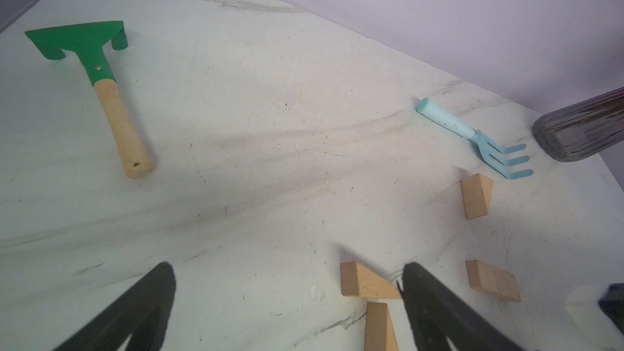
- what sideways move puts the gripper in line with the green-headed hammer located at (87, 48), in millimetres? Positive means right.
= -187
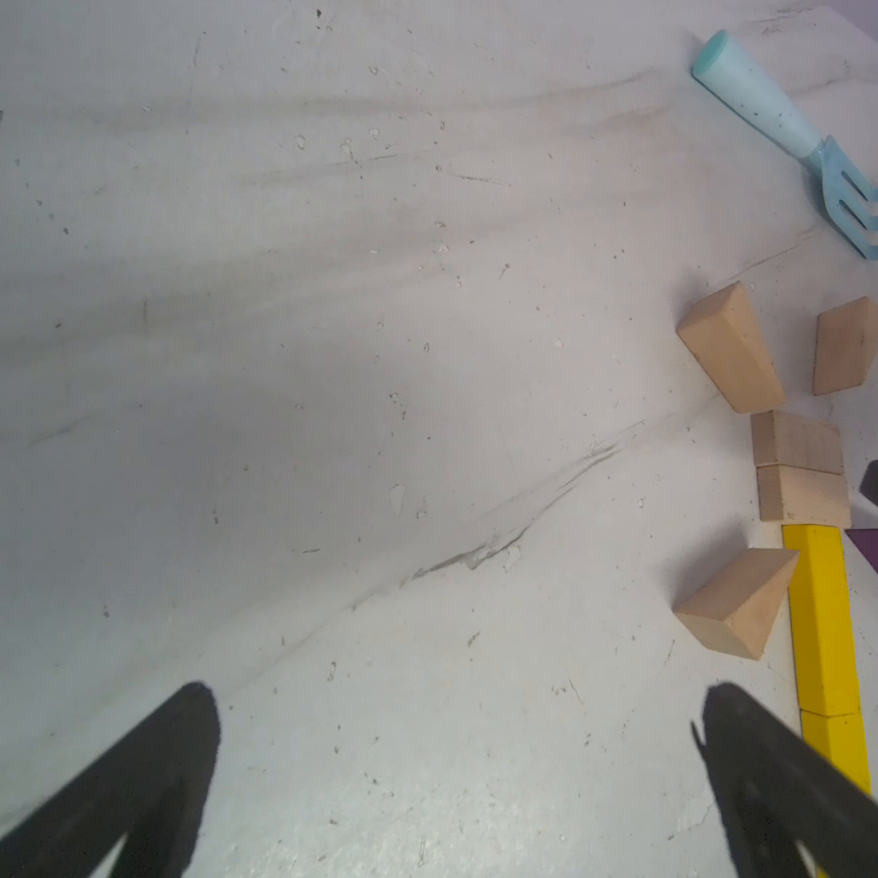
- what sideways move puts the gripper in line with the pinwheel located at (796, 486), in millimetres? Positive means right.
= +185
